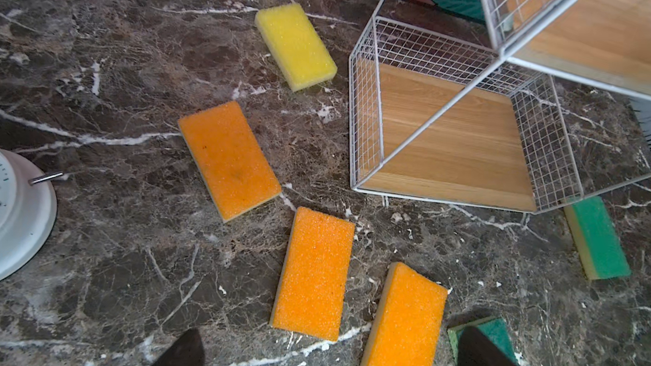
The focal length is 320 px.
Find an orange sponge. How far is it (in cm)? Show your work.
Position in the image: (317, 261)
Opposite edges: (284, 266), (345, 280)
Apparent size = √((345 − 284)² + (280 − 266)²) = 63 px
Real size ≈ 6.8 cm
Depth = focal length × real size ÷ apparent size = 320 × 6.8 ÷ 63 = 34.5 cm
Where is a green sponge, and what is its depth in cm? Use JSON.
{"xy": [602, 256], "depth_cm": 47.5}
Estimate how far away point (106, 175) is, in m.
0.320
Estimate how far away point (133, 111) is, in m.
0.350
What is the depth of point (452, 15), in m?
0.660
